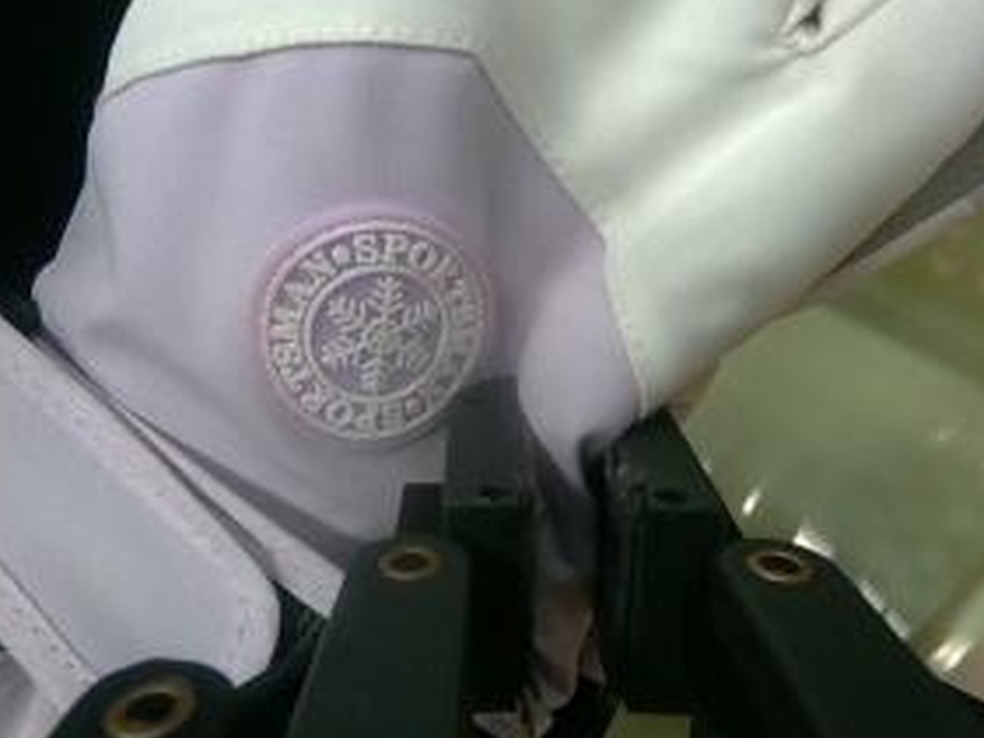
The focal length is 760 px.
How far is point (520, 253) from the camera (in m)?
0.090
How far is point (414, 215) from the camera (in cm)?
8.5
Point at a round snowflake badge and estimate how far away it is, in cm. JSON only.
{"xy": [372, 334], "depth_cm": 9.0}
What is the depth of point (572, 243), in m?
0.089
